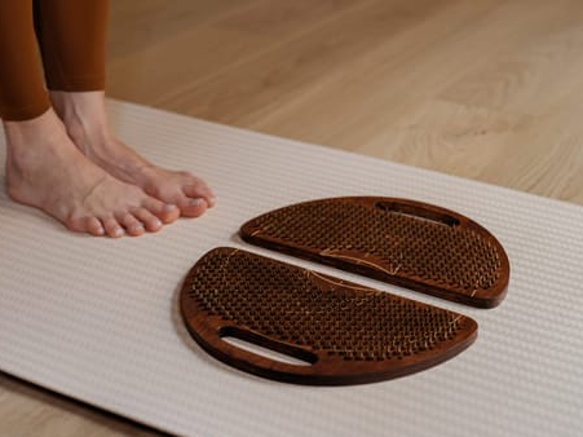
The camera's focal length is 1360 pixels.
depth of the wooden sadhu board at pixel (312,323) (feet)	4.7
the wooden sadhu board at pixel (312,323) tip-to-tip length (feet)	1.0
